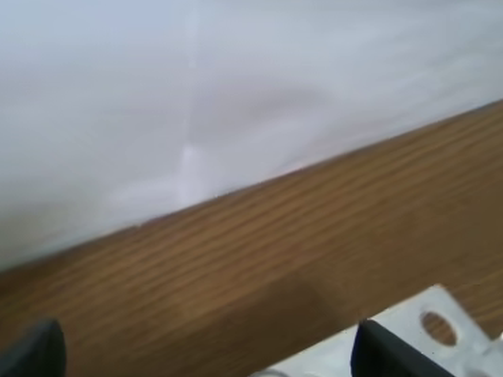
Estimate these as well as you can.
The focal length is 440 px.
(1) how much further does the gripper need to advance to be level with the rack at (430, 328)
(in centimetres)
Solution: 6.8 cm
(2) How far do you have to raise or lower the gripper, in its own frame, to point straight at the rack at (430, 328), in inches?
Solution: 2.2 in down
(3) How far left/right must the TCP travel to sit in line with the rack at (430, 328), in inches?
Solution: 3.4 in right
